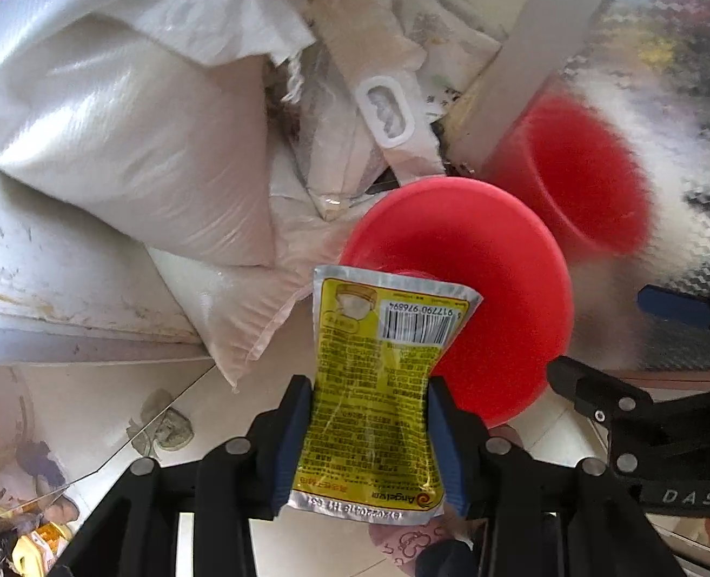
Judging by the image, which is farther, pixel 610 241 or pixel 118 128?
pixel 610 241

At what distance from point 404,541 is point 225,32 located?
591 mm

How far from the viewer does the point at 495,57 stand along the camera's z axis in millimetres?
184

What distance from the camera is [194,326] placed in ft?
1.06

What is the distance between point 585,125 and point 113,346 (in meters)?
0.36

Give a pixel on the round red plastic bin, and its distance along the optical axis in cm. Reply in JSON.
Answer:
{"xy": [501, 257], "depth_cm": 33.4}

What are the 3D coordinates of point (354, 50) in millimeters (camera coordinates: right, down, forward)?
(-2, -180, 203)

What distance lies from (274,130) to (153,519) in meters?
0.35

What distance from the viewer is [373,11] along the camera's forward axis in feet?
0.56

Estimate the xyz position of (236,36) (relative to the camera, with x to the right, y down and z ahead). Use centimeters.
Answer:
(-5.3, -11.0, 10.6)

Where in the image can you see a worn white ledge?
[36, 278]

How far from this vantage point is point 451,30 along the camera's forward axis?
0.17m

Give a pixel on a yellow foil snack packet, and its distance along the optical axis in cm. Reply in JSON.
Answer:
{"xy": [377, 403], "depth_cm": 10.6}

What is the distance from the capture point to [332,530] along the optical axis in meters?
0.44

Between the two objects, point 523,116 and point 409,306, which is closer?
point 409,306

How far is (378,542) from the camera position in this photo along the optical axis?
16.01 inches

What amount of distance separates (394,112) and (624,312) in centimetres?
29.1

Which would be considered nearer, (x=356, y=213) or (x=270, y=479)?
(x=270, y=479)

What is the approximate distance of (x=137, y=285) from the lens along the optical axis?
252 mm

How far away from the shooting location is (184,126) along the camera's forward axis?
5.77 inches
